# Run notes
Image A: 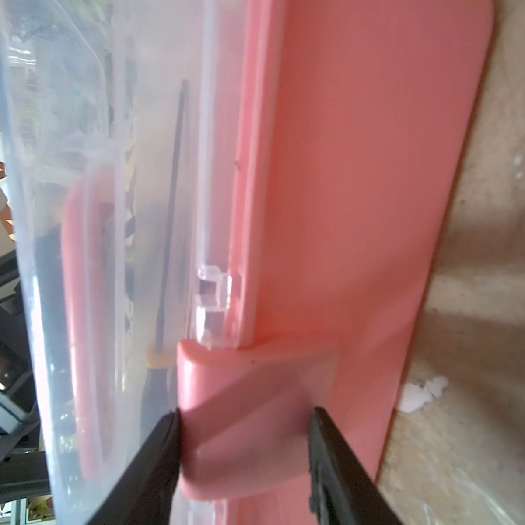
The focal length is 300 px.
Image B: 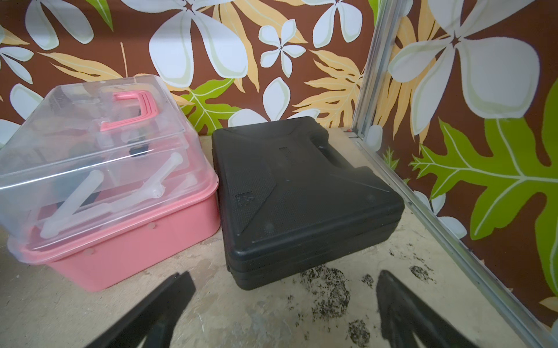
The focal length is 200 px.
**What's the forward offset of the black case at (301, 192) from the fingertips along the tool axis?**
11.9cm

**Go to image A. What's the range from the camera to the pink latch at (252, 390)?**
8.3cm

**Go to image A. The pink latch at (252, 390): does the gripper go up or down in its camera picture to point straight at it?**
up

